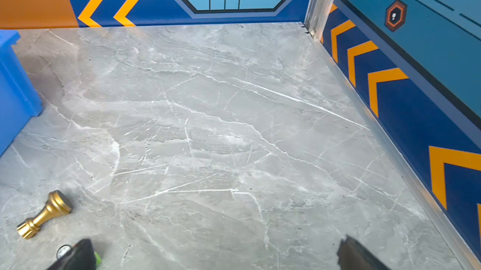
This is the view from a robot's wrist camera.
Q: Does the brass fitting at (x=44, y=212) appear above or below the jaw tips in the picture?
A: above
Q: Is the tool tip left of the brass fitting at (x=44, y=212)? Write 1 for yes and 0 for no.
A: 0
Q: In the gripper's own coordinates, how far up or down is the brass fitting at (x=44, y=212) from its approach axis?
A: 119mm down
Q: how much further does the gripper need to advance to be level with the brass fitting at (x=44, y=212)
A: roughly 125mm
